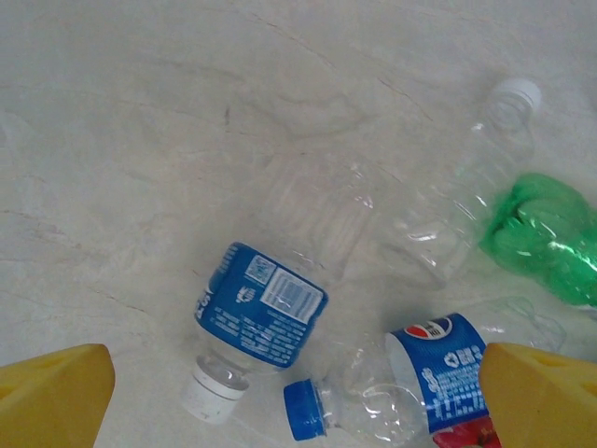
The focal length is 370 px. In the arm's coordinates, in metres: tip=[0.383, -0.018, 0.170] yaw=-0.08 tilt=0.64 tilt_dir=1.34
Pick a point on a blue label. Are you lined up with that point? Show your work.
Blue label: at (261, 313)
Going straight down, the gripper lands at: (276, 329)
Gap right in the image ~ -0.007 m
Gap up in the image ~ 0.007 m
Image right, in the arm's axes = (cos(yaw), sin(yaw)) = (cos(-0.08), sin(-0.08)) = (0.997, -0.080)
Image up, in the arm's axes = (-sin(yaw), cos(yaw)) = (0.080, 0.997)
Move = gap right * image right + gap up * image up = -0.007 * (0.997, -0.080) + 0.007 * (0.080, 0.997) = (-0.006, 0.008) m
New position = tip + move = (0.383, -0.018) + (-0.006, 0.008) = (0.377, -0.010) m
Length of the move = sqrt((-0.006)**2 + 0.008**2) = 0.010 m
Lined up (within 0.02 m)? 0.010 < 0.02, so yes
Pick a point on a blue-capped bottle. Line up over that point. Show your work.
Blue-capped bottle: at (410, 383)
Going straight down, the gripper lands at: (276, 329)
Gap right in the image ~ 0.070 m
Gap up in the image ~ -0.030 m
Image right, in the arm's axes = (cos(yaw), sin(yaw)) = (cos(-0.08), sin(-0.08)) = (0.997, -0.080)
Image up, in the arm's axes = (-sin(yaw), cos(yaw)) = (0.080, 0.997)
Move = gap right * image right + gap up * image up = 0.070 * (0.997, -0.080) + (-0.030) * (0.080, 0.997) = (0.067, -0.036) m
New position = tip + move = (0.383, -0.018) + (0.067, -0.036) = (0.450, -0.054) m
Length of the move = sqrt(0.067**2 + (-0.036)**2) = 0.076 m
Lined up to begin with (within 0.02 m)? 0.076 >= 0.02, so no
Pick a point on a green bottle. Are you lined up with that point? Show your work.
Green bottle: at (550, 233)
Going straight down, the gripper lands at: (276, 329)
Gap right in the image ~ 0.156 m
Gap up in the image ~ 0.048 m
Image right, in the arm's axes = (cos(yaw), sin(yaw)) = (cos(-0.08), sin(-0.08)) = (0.997, -0.080)
Image up, in the arm's axes = (-sin(yaw), cos(yaw)) = (0.080, 0.997)
Move = gap right * image right + gap up * image up = 0.156 * (0.997, -0.080) + 0.048 * (0.080, 0.997) = (0.159, 0.035) m
New position = tip + move = (0.383, -0.018) + (0.159, 0.035) = (0.542, 0.017) m
Length of the move = sqrt(0.159**2 + 0.035**2) = 0.163 m
Lined up (within 0.02 m)? 0.163 >= 0.02, so no
